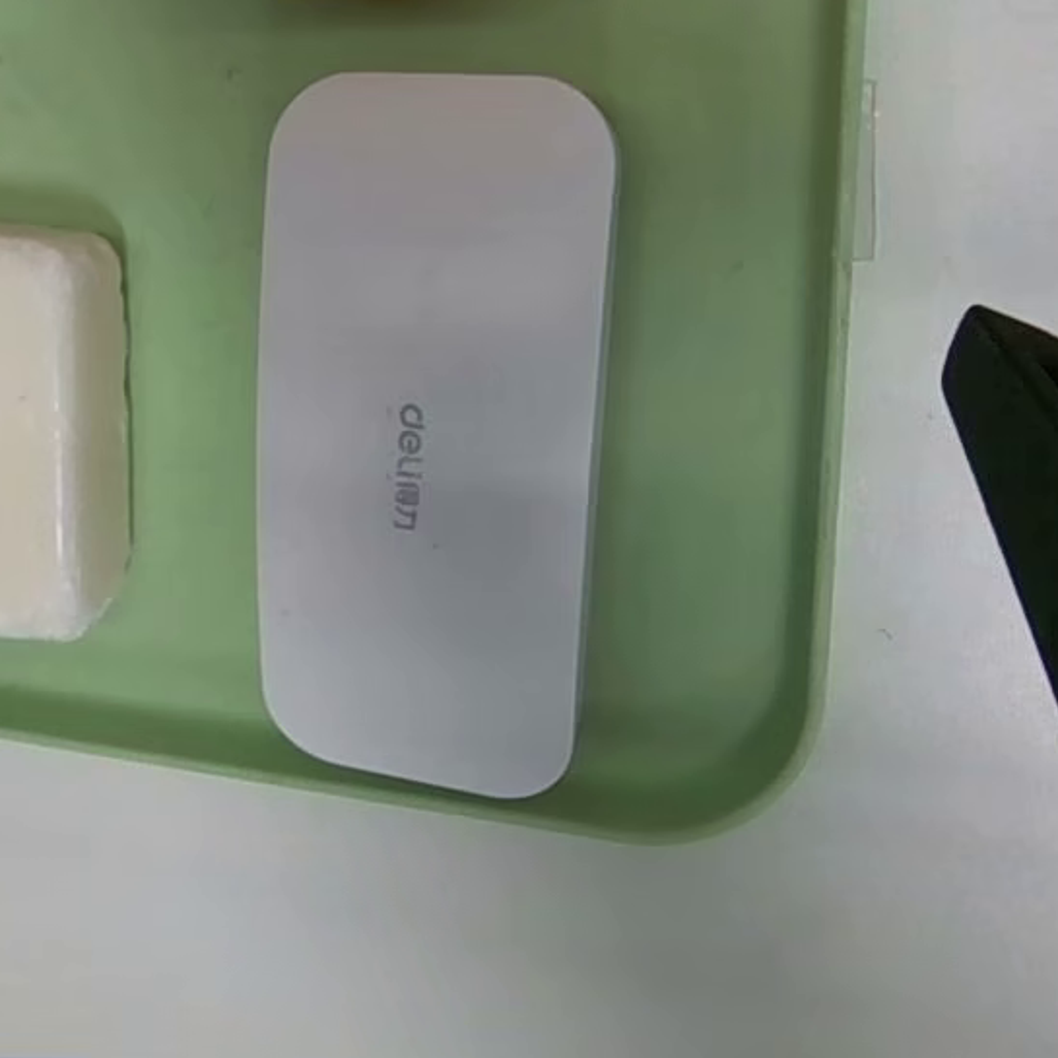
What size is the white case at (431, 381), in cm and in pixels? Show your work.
Physical span ≈ 12.9 cm
Endpoints: (412, 780), (447, 77)
Apparent span = √((447 − 412)² + (780 − 77)²) = 704 px
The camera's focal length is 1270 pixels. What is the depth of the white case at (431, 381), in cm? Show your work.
Depth = focal length × physical span ÷ apparent span = 1270 × 12.9 ÷ 704 = 23.3 cm
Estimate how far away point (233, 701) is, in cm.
27.8
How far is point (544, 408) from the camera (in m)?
0.215
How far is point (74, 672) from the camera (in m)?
0.291
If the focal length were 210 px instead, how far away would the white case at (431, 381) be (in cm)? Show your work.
Depth = focal length × physical span ÷ apparent span = 210 × 12.9 ÷ 704 = 3.8 cm
